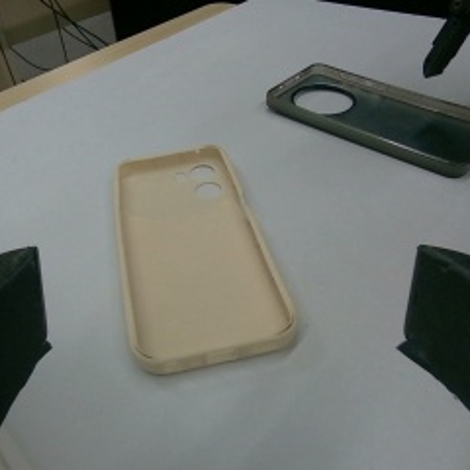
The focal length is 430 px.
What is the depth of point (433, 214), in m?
0.260
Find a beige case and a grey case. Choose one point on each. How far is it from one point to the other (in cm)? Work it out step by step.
Beige case: at (202, 257), depth ≈ 24.8 cm
Grey case: at (388, 118), depth ≈ 33.5 cm
Gap across the image ≈ 18.3 cm
Depth gap = 33.5 − 24.8 = 8.7 cm
Straight-line distance = √(gap across the image² + depth gap²) = √(18.3² + 8.7²) = 20.3 cm
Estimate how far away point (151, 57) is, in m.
0.479
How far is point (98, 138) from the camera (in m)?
0.360
